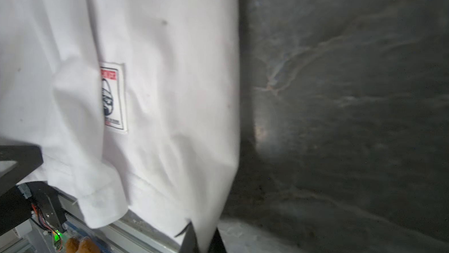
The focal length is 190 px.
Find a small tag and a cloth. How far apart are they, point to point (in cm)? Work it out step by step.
Small tag: at (113, 99), depth ~ 10.5 cm
Cloth: at (117, 29), depth ~ 8.8 cm
Gap across the image ~ 3.0 cm
Depth gap = 10.5 - 8.8 = 1.7 cm
Straight-line distance = sqrt(gap across the image**2 + depth gap**2) = sqrt(3.0**2 + 1.7**2) = 3.4 cm
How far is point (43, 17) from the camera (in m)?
0.102
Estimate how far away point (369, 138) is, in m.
0.063
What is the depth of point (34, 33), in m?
0.121
